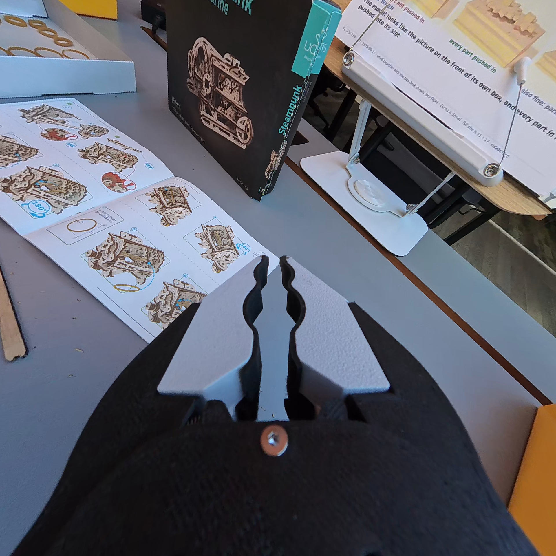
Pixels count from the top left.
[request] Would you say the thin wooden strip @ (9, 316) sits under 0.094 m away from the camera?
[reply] no
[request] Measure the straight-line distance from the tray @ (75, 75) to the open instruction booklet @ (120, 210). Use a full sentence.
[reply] The straight-line distance between the tray @ (75, 75) and the open instruction booklet @ (120, 210) is 0.197 m.
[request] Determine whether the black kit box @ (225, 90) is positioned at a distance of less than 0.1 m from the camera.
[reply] no
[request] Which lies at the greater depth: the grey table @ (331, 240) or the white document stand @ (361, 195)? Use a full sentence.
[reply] Looking at the grey table @ (331, 240) and the white document stand @ (361, 195), the one further back is the white document stand.
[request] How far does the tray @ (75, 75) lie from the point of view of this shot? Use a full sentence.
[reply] The distance between the lens and the tray @ (75, 75) is 0.262 m.
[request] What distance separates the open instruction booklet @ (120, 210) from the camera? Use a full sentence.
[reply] The z-distance from the camera to the open instruction booklet @ (120, 210) is 0.207 m.
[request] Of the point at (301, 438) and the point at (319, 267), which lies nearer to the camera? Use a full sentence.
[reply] Looking at the point at (301, 438) and the point at (319, 267), the camera sits closer to the point at (301, 438).
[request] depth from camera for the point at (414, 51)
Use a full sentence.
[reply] The depth of the point at (414, 51) is 0.241 m.
